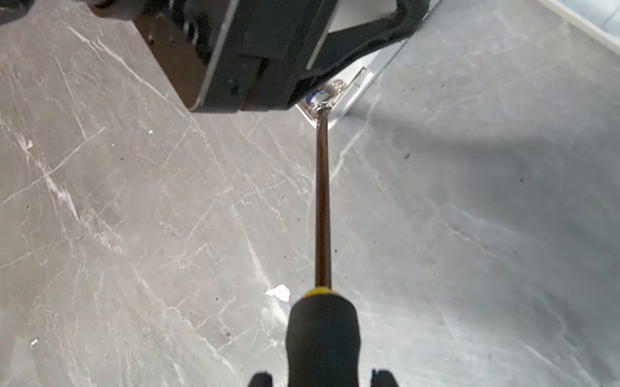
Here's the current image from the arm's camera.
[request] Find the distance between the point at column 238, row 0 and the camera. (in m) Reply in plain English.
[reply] About 0.086 meters from the camera.
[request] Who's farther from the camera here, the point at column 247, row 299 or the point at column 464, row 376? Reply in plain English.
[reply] I think the point at column 247, row 299.
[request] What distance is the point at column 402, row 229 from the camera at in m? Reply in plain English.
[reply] Somewhere near 0.175 meters.
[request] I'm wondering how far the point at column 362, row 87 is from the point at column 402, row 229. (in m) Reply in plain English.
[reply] ~0.062 meters
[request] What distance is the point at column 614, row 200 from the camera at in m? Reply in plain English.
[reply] Estimated at 0.138 meters.
